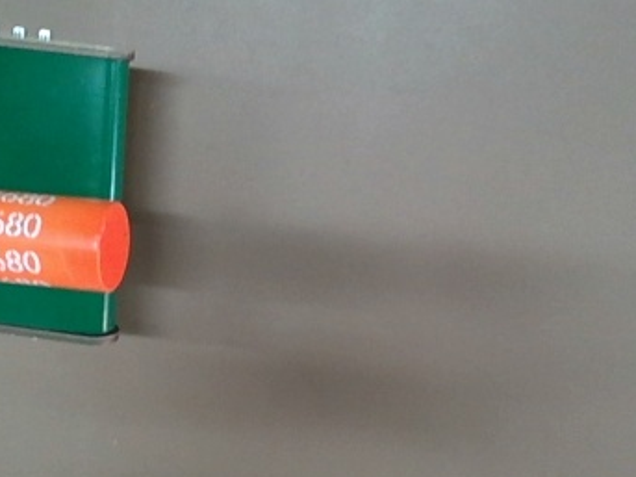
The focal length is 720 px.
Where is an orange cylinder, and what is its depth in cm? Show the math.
Pixel: (0, 236)
Edge pixels: (31, 282), (39, 195)
Apparent span = sqrt((39 - 31)^2 + (282 - 195)^2) = 87 px
True span ≈ 4.4 cm
Depth = focal length * true span / apparent span = 720 * 4.4 / 87 = 36.4 cm
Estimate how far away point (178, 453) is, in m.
0.49
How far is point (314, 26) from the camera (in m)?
0.41
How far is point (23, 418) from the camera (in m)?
0.49
